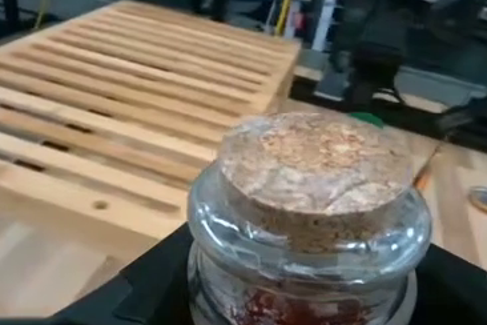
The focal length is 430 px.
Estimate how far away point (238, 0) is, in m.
2.44
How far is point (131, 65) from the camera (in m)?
0.41
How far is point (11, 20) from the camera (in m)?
2.61
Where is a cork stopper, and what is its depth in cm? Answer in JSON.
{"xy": [316, 168], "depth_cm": 7.0}
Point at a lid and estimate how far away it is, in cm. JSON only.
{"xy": [309, 208], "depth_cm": 6.3}
